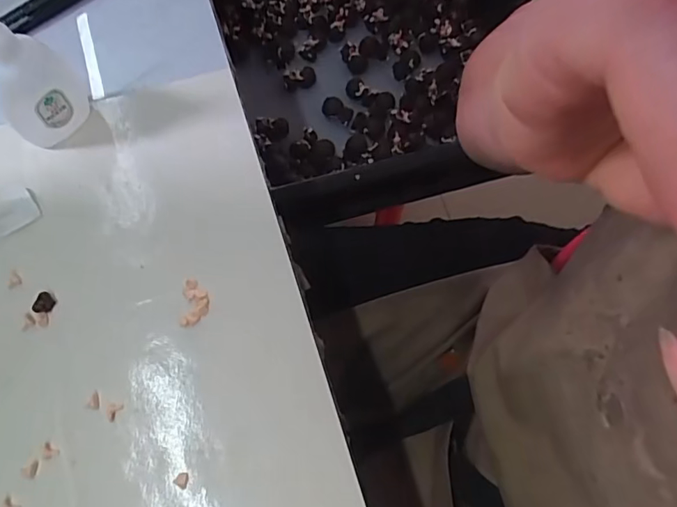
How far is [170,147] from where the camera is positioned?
305 mm

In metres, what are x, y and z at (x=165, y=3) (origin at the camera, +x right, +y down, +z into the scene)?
(-0.114, -0.164, 0.337)

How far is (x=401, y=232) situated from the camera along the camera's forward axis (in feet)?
1.774

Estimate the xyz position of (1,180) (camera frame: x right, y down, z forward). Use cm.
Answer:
(-19.3, -4.2, 28.8)

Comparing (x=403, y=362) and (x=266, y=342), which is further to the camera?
(x=403, y=362)

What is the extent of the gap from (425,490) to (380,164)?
28.4 centimetres

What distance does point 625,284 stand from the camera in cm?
21.8

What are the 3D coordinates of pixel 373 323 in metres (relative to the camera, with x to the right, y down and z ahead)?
(0.029, 0.059, 0.458)

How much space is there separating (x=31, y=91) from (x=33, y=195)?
0.059 m

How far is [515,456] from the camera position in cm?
29.7

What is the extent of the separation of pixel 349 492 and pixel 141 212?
7.27 inches

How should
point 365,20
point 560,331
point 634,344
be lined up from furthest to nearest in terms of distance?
point 365,20, point 560,331, point 634,344

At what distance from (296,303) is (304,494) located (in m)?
0.095

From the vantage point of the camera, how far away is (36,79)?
256 millimetres

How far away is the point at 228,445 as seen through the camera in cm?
26.2

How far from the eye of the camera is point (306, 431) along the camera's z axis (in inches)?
10.63

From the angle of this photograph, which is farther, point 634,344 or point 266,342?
point 266,342

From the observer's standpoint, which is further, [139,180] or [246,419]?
[139,180]

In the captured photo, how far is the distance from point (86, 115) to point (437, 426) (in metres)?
0.329

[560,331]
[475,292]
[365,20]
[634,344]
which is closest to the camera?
[634,344]

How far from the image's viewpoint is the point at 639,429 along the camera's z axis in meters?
0.204

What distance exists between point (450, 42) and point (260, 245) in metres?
0.506

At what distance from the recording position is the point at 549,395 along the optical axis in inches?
10.61
